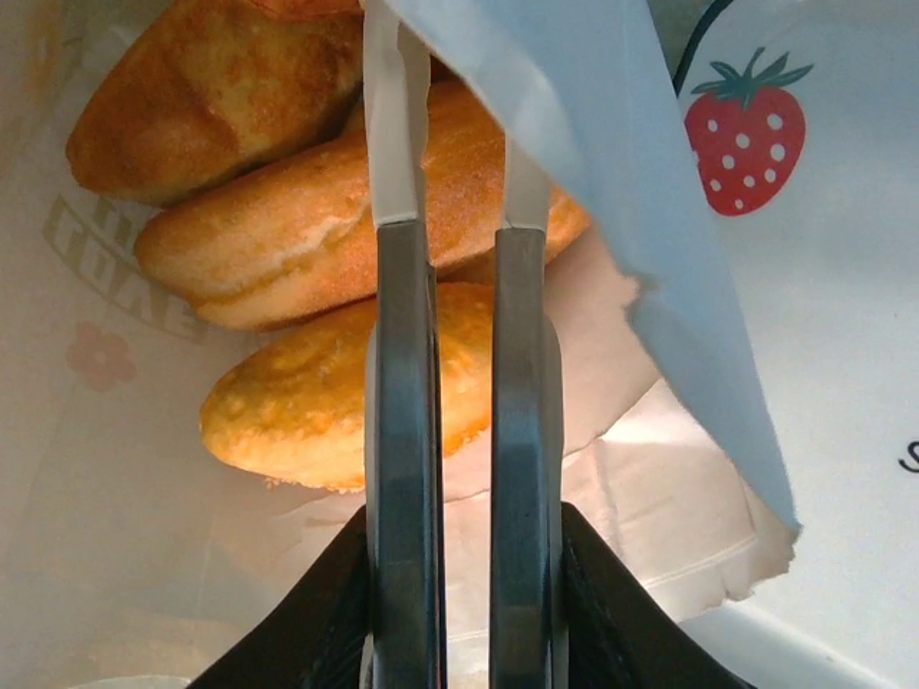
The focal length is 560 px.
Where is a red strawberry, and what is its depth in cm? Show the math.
Pixel: (744, 125)
Edge pixels: (736, 215), (752, 56)
Size in pixels = sqrt((752 - 736)^2 + (215 - 56)^2) = 160 px
Real size ≈ 6.2 cm
Depth = focal length * real size / size in pixels = 560 * 6.2 / 160 = 21.7 cm
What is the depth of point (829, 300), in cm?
20.7
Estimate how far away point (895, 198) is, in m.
0.199
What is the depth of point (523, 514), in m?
0.074
